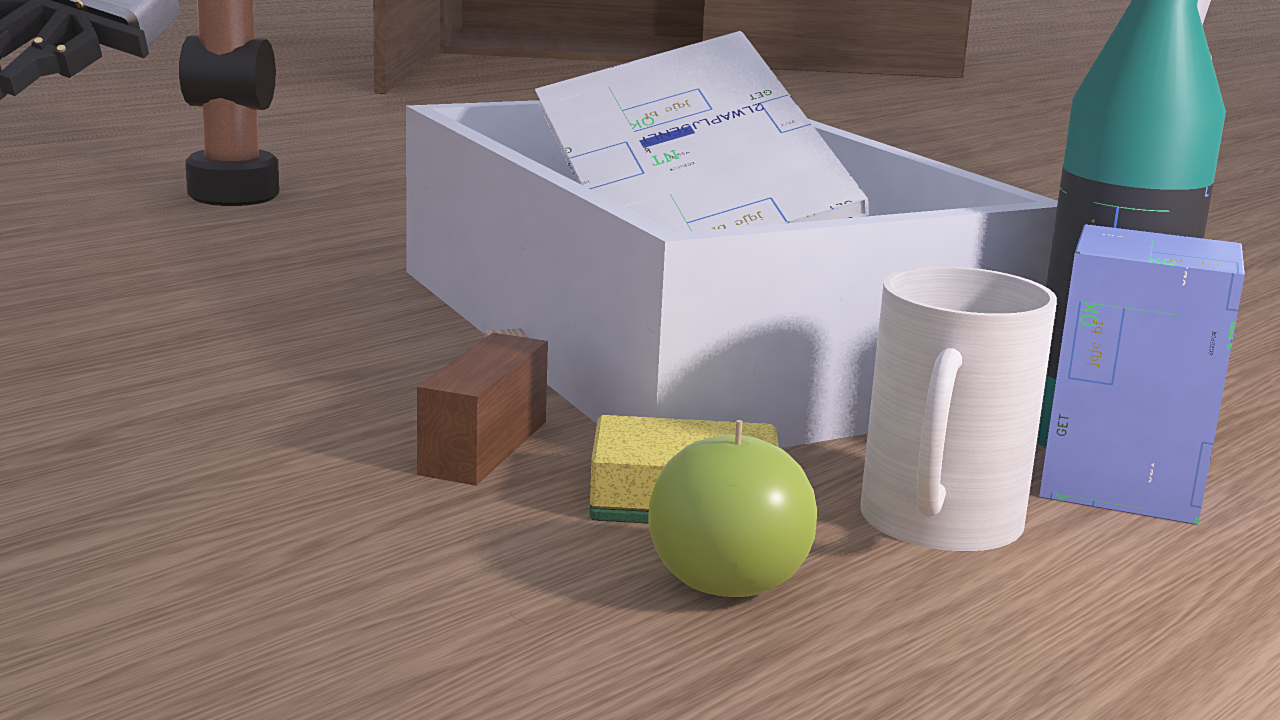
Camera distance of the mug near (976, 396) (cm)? approximately 67.6cm
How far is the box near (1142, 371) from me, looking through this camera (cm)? approximately 72.7cm
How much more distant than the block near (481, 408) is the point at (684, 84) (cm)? approximately 24.9cm
